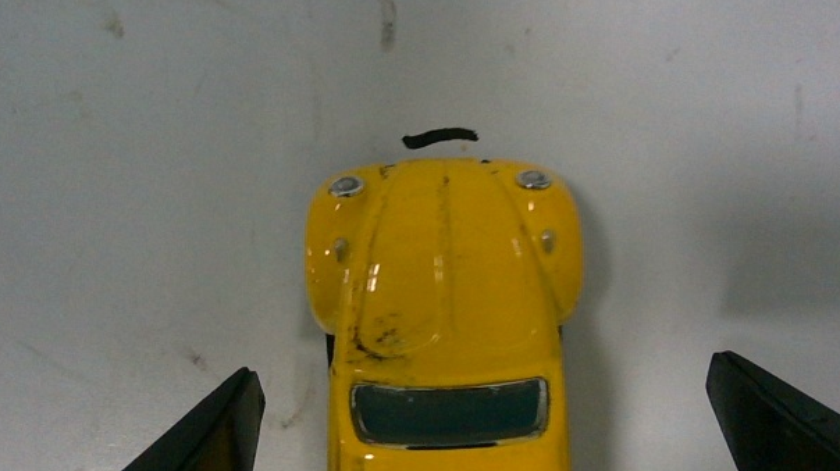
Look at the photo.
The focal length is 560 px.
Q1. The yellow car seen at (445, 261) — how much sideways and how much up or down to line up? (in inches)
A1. left by 0.1 in, then up by 1.0 in

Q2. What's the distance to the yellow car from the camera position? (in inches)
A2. 3.3 in

